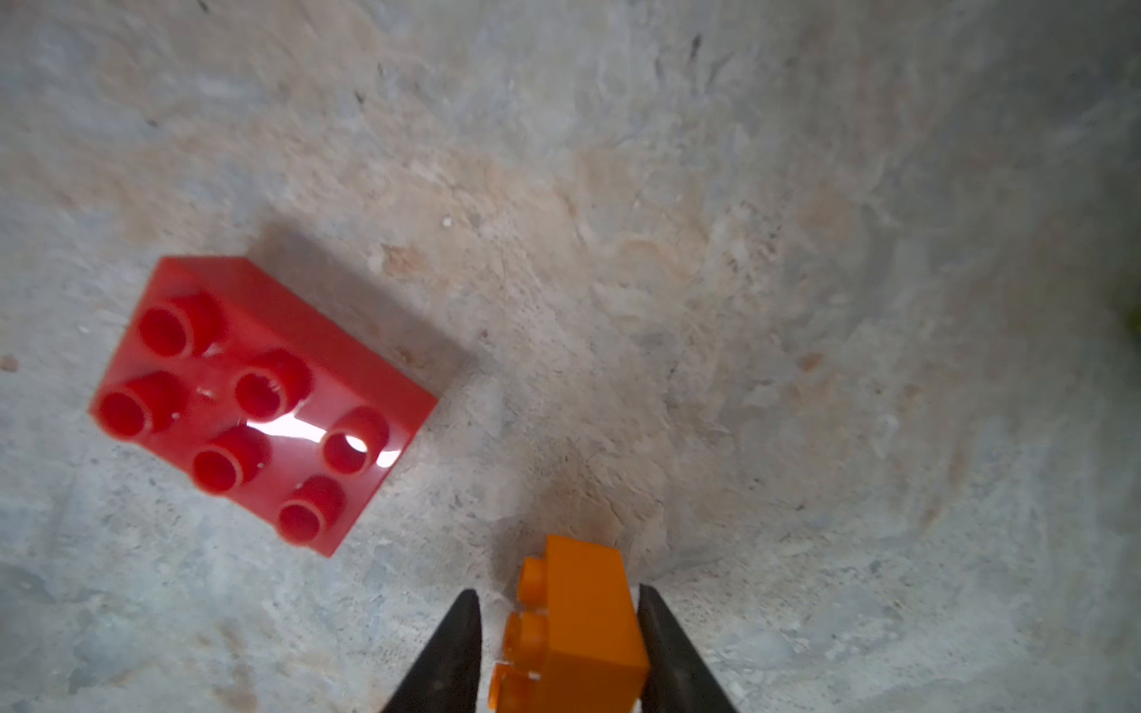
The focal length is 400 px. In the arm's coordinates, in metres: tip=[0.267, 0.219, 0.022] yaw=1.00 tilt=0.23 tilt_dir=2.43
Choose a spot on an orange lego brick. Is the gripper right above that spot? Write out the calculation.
Orange lego brick: pixel (576, 662)
Where the gripper would land: (555, 605)
Error right in the picture ≈ 0.004 m
Error up in the picture ≈ 0.007 m, after correcting for the viewing angle (in raw pixels, the point is below the landing spot)
Picture right, in the arm's axes = (cos(yaw), sin(yaw)) = (cos(1.00), sin(1.00)) = (0.540, 0.841)
Picture up, in the arm's axes = (-sin(yaw), cos(yaw)) = (-0.841, 0.540)
Move = error right * picture right + error up * picture up = 0.004 * (0.540, 0.841) + 0.007 * (-0.841, 0.540) = (-0.004, 0.007) m
New position = tip + move = (0.267, 0.219) + (-0.004, 0.007) = (0.263, 0.226) m
Length of the move = sqrt((-0.004)^2 + 0.007^2) = 0.008 m
Lined up (within 0.02 m)? 0.008 < 0.02, so yes
